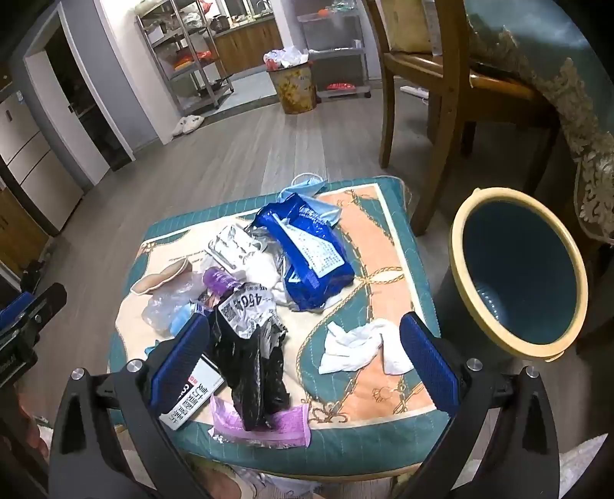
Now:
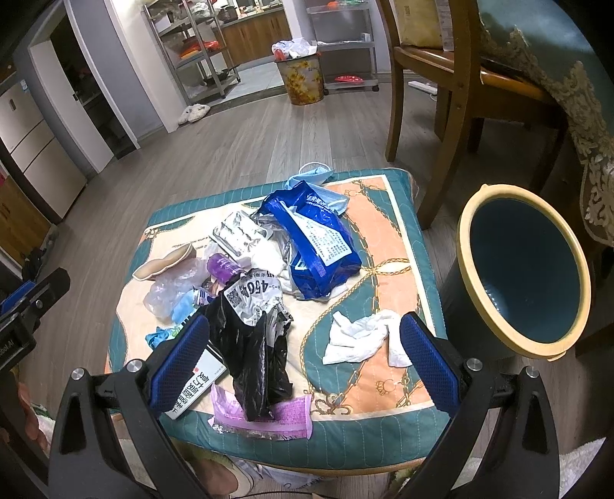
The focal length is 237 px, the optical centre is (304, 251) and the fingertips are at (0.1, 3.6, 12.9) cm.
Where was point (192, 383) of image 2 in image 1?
[191, 394]
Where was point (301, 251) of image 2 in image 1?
[295, 264]
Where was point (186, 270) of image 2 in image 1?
[183, 284]
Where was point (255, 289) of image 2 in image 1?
[249, 303]
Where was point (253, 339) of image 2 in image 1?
[248, 352]
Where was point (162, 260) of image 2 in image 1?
[159, 275]
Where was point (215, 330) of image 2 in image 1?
[211, 343]
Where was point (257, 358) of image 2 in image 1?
[252, 370]
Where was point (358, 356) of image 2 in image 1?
[354, 365]
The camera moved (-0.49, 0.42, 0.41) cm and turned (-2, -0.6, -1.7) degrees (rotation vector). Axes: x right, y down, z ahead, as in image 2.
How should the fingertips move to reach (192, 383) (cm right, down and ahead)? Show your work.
Same point in image 1: (191, 394)
Lens distortion: too large to triangulate
Depth by eye ≈ 21.3 cm
Right of the camera ≈ -12.6 cm
Down from the camera ≈ 14.8 cm
From the fingertips = (right, down, depth) − fingertips = (-12.6, 14.8, 21.3) − (0.1, 3.6, 12.9) = (-12.7, 11.2, 8.4) cm
Between the fingers? no
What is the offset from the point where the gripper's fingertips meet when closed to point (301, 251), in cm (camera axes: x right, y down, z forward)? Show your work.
Same point in image 1: (295, 264)
Lens distortion: small
Corrected for the turn = (295, 264) rotated by (2, 0.6, 1.7) degrees = (297, 255)
Parallax in x = 297 − 301 = -4 px, too small to triangulate
Depth by eye ≈ 25.5 cm
Right of the camera = (x − centre x) × depth / focal length = (301 − 304) × 25.5 / 237 = -0.3 cm
Down from the camera = (y − centre y) × depth / focal length = (251 − 251) × 25.5 / 237 = 0.0 cm
From the fingertips = (right, down, depth) − fingertips = (-0.3, 0.0, 25.5) − (0.1, 3.6, 12.9) = (-0.4, -3.6, 12.6) cm
Between the fingers? no
